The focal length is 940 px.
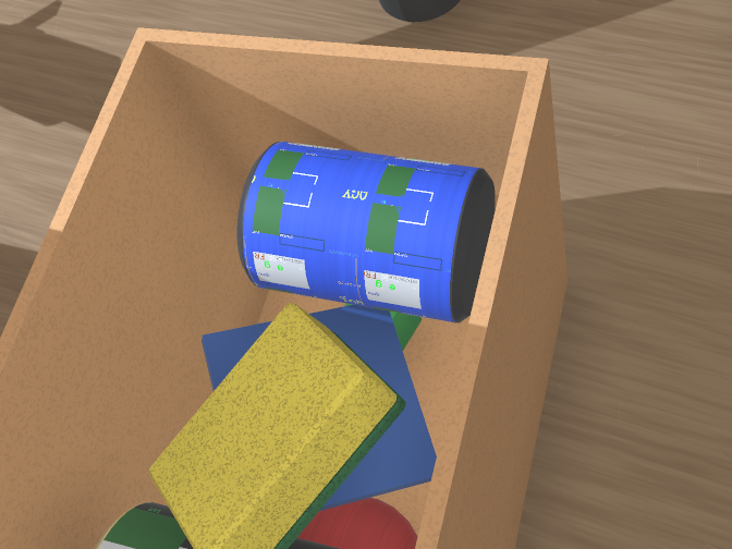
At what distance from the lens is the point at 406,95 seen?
43.8 cm

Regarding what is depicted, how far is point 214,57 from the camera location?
0.45 m

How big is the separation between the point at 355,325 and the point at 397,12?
1.060 feet

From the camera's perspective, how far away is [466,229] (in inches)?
16.23

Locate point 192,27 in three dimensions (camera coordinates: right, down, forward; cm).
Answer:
(-13.9, -19.7, 75.7)

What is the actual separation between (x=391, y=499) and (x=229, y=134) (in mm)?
229

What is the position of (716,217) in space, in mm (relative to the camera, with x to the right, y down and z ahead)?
(220, -36, 585)

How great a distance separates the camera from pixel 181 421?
543mm

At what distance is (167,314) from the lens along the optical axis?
1.675 feet

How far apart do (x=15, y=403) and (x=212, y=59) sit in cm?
18.2

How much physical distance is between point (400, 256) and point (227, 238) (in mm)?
176

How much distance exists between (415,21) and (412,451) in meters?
0.38

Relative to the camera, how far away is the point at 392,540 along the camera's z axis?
0.48 m

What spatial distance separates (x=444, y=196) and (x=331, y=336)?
80 mm

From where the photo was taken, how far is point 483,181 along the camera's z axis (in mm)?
428

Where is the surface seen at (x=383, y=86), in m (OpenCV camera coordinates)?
(0.008, -0.087, 0.436)

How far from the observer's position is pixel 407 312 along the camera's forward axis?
442 millimetres

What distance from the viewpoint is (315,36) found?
0.72 m
